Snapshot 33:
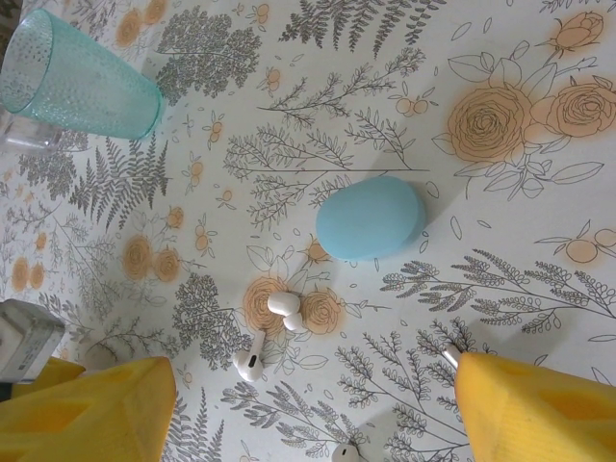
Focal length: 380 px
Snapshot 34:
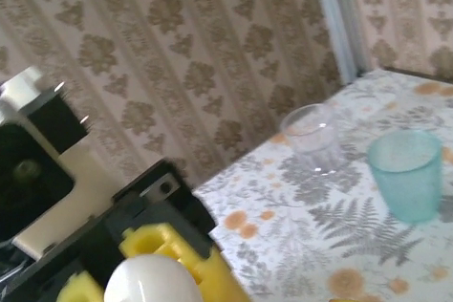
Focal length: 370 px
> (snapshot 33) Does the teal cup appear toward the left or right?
left
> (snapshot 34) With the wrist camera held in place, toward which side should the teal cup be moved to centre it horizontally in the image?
left
